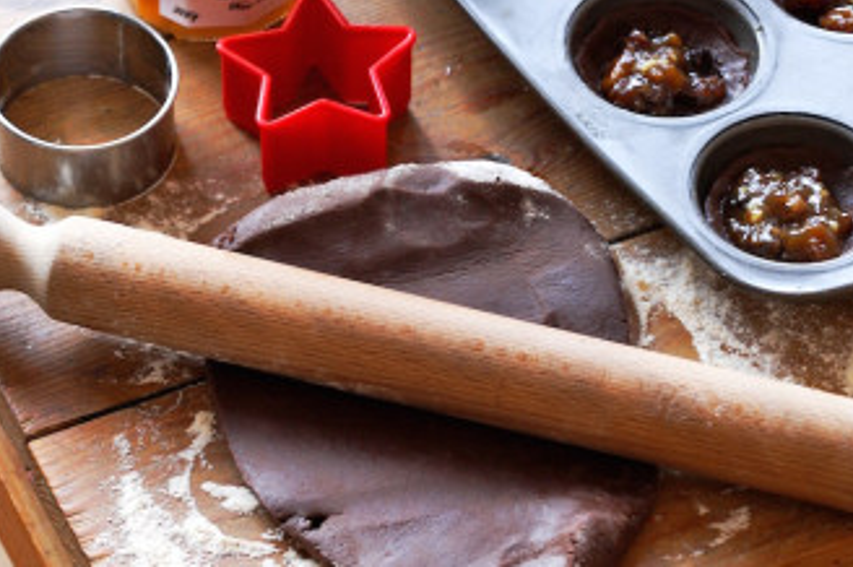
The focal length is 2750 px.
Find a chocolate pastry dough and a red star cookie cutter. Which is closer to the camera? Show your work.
Chocolate pastry dough: at (422, 453), depth: about 89.0 cm
Red star cookie cutter: at (318, 92), depth: about 101.1 cm
Compare the depths: 89.0 < 101.1
Closer: chocolate pastry dough
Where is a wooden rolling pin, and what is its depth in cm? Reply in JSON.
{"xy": [487, 365], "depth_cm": 87.5}
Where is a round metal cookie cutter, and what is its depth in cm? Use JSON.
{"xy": [84, 61], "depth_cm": 99.1}
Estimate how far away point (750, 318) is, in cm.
93.9
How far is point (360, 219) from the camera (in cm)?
93.5
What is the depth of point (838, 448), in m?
0.865
